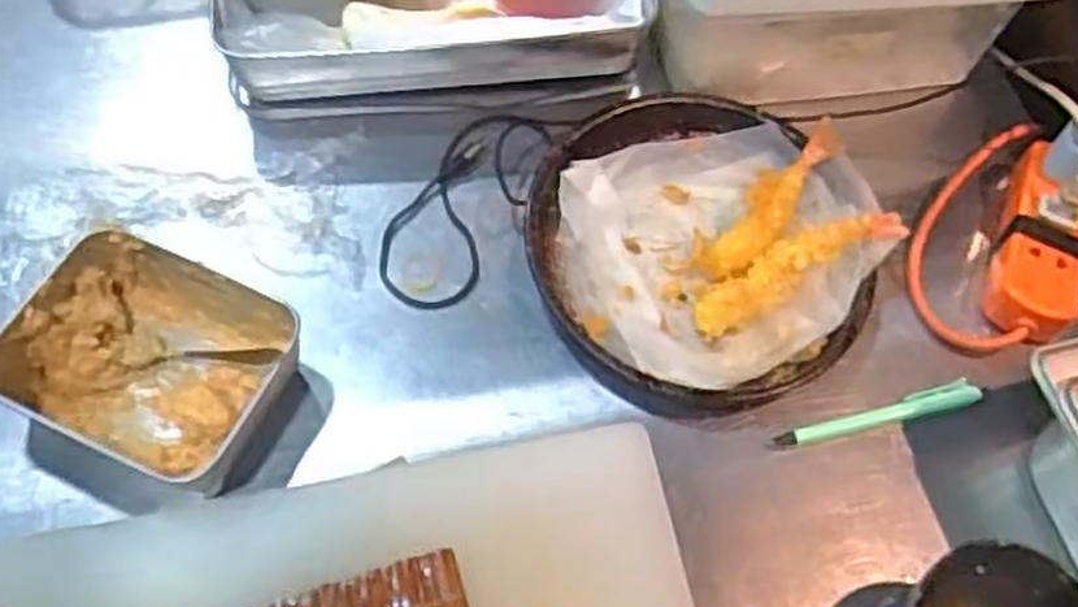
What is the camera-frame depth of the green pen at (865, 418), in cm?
56.8
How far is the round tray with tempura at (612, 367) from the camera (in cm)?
59.5
